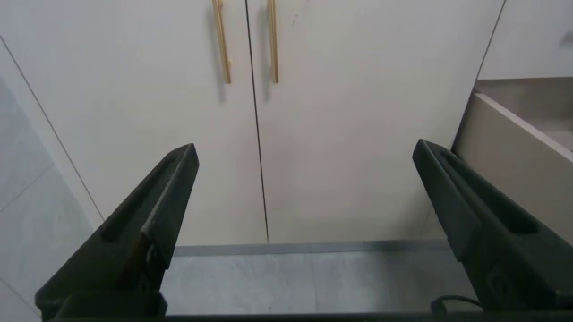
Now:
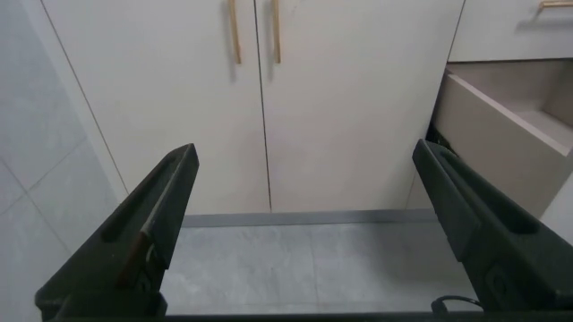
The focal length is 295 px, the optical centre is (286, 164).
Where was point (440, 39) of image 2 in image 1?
[468, 54]
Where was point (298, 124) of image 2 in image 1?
[299, 150]
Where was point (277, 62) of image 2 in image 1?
[275, 81]
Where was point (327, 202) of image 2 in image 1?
[331, 232]
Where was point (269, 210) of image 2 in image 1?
[265, 241]
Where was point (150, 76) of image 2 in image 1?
[124, 96]
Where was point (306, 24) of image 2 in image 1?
[309, 36]
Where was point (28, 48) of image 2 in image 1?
out of view
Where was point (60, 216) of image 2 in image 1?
[16, 263]
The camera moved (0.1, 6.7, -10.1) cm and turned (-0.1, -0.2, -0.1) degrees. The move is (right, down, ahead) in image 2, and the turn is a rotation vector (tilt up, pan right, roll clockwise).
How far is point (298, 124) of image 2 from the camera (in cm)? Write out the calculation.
In image 1: (299, 150)
Lens distortion: small
Without the rotation = (299, 150) rotated by (0.1, 0.2, 0.1) degrees = (300, 150)
Disparity in y = 150 - 124 = 26 px
Pixels from centre = 150 - 164 = -14 px
Depth = (focal length * move down - pixels from centre * move ahead) / disparity = (295 * 6.7 - (-14) * (-10.1)) / 26 = (1976.5 - 141.4) / 26 = 1835.1 / 26 = 70.6 cm
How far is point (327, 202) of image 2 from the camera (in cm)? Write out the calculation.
In image 1: (331, 232)
Lens distortion: small
Without the rotation = (331, 232) rotated by (0.1, 0.2, 0.1) degrees = (332, 232)
Disparity in y = 232 - 202 = 30 px
Pixels from centre = 232 - 164 = 68 px
Depth = (focal length * move down - pixels from centre * move ahead) / disparity = (295 * 6.7 - 68 * (-10.1)) / 30 = (1976.5 - (-686.8)) / 30 = 2663.3 / 30 = 88.8 cm
